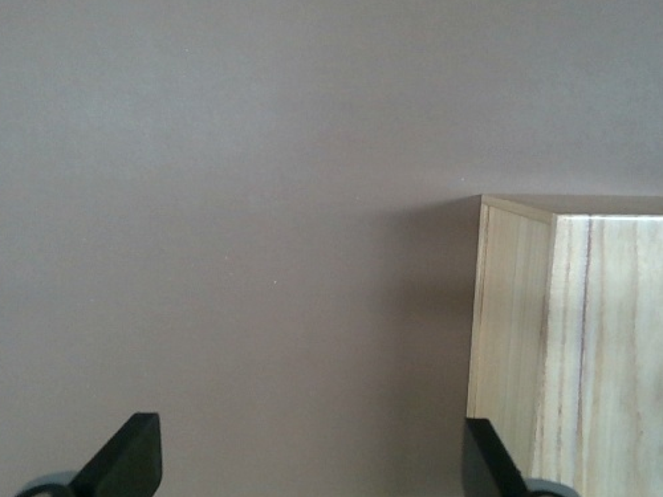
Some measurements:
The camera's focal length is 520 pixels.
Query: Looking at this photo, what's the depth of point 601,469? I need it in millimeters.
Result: 450
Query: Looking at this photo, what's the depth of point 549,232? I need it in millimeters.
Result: 421
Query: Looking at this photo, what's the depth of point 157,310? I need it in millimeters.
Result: 641
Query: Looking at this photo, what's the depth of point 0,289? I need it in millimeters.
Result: 636
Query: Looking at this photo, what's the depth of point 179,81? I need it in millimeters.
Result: 594
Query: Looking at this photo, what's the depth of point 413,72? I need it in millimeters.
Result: 592
